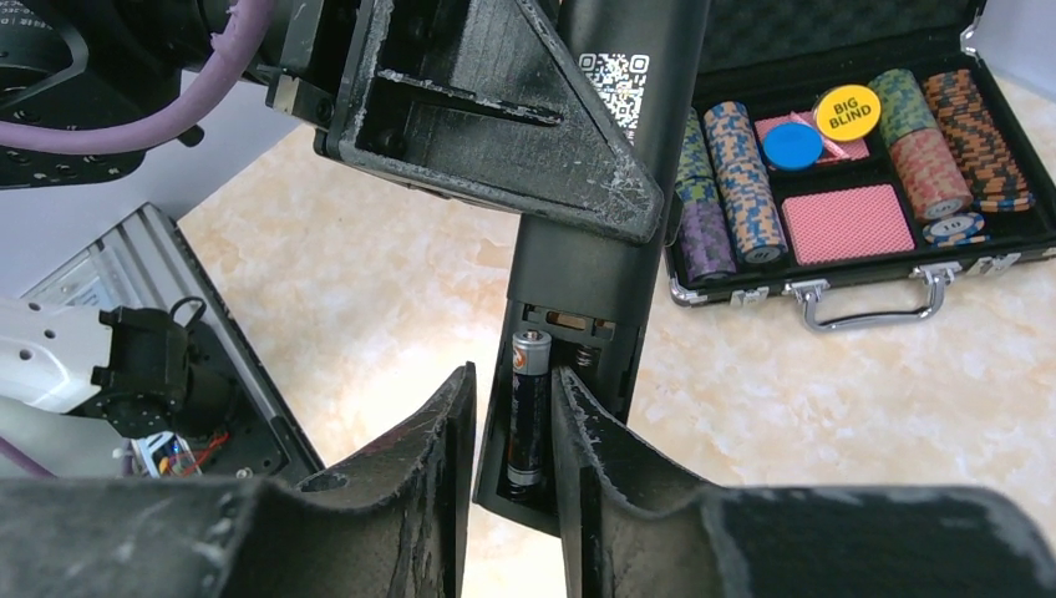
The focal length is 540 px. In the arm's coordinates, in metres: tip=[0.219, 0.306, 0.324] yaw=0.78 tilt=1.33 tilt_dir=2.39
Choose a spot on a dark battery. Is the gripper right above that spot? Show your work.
Dark battery: at (528, 411)
Spot straight below the gripper: (513, 376)
Error right in the picture: about 0.004 m
Error up in the picture: about -0.011 m
Picture right, in the arm's axes = (cos(yaw), sin(yaw)) = (cos(0.78), sin(0.78)) = (0.711, 0.703)
Picture up, in the arm's axes = (-sin(yaw), cos(yaw)) = (-0.703, 0.711)
Move = error right * picture right + error up * picture up = 0.004 * (0.711, 0.703) + (-0.011) * (-0.703, 0.711) = (0.011, -0.005) m
New position = tip + move = (0.219, 0.306) + (0.011, -0.005) = (0.230, 0.301) m
Distance to move = sqrt(0.011^2 + (-0.005)^2) = 0.012 m
Lined up (within 0.02 m)? 0.012 < 0.02, so yes
